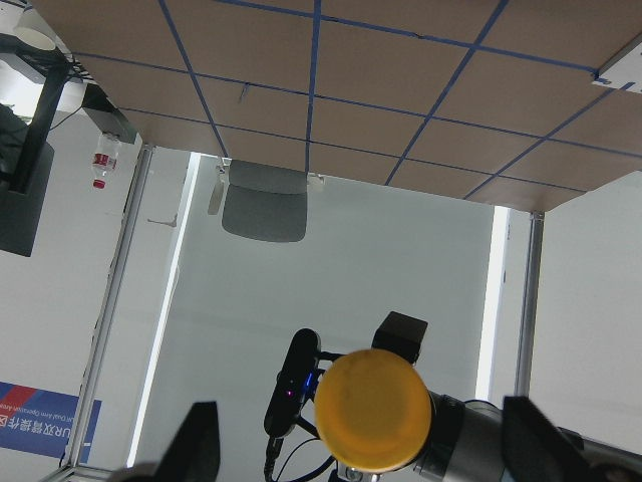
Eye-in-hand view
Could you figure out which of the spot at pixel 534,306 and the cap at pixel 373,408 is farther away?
spot at pixel 534,306
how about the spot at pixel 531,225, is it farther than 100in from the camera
nope
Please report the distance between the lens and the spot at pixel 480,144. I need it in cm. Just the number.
101.8
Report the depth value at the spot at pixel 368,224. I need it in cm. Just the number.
247.1
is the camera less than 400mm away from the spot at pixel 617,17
nope
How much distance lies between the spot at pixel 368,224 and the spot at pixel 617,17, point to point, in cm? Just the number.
189.6
